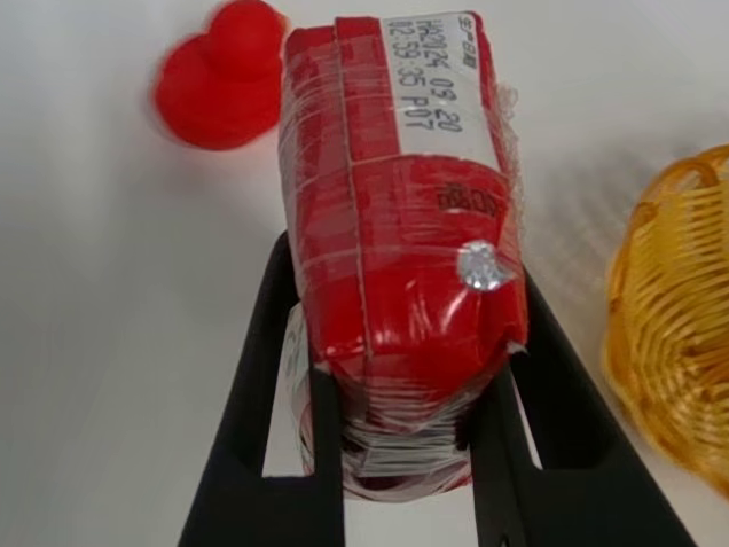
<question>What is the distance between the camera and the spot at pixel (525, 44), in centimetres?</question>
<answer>31.2 cm</answer>
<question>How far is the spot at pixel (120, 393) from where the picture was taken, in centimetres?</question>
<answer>21.3 cm</answer>
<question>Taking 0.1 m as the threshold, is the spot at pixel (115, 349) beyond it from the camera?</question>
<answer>yes</answer>
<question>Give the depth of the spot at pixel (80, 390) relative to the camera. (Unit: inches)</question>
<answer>8.3 in</answer>
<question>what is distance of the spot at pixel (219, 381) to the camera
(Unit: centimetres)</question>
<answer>22.1 cm</answer>
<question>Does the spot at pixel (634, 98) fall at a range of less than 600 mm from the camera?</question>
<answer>yes</answer>
